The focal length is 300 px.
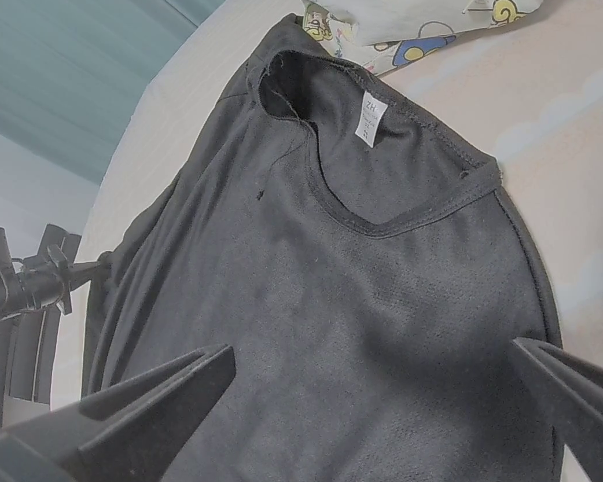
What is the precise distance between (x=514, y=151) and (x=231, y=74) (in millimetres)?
447

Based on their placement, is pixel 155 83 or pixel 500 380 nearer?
pixel 500 380

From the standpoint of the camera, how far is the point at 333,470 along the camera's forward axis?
134mm

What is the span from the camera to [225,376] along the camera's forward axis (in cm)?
9.8

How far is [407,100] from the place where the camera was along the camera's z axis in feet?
0.521

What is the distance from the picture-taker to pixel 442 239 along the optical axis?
0.131 metres

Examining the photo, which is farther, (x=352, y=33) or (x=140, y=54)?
(x=140, y=54)

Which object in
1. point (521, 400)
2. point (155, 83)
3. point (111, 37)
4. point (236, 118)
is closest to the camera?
point (521, 400)

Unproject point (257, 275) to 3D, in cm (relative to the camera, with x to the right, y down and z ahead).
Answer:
(-3.2, 2.5, 21.7)

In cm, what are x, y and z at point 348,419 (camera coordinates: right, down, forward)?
(2.0, 8.8, 13.8)

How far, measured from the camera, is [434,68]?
0.167 m

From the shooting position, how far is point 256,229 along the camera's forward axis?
23.4cm

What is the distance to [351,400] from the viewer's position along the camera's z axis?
13.9 centimetres

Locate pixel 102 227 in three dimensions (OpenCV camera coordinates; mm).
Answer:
(-498, -20, 699)

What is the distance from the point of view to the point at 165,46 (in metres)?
1.427

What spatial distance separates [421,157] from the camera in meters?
0.153

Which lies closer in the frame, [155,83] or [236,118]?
[236,118]

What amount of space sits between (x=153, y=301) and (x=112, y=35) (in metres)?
1.786

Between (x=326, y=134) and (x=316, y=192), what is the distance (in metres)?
0.049

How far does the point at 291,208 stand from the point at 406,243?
94mm

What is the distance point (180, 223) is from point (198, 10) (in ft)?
5.092

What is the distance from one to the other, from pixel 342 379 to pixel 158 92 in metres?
1.074

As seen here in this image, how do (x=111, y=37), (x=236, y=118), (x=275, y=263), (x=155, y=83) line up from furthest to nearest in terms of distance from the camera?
1. (x=111, y=37)
2. (x=155, y=83)
3. (x=236, y=118)
4. (x=275, y=263)
